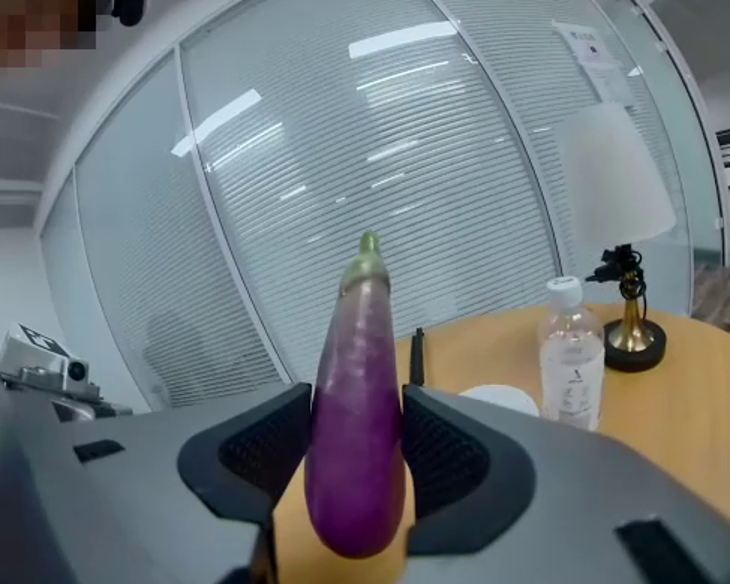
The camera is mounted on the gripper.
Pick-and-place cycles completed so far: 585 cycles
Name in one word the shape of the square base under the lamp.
Round
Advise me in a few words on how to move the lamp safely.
Lift it by its base
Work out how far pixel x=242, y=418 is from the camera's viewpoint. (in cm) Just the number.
6.5
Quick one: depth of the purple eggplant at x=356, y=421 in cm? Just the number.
9.9
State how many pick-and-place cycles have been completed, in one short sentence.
585 pick-and-place cycles have been completed.
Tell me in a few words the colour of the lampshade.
White
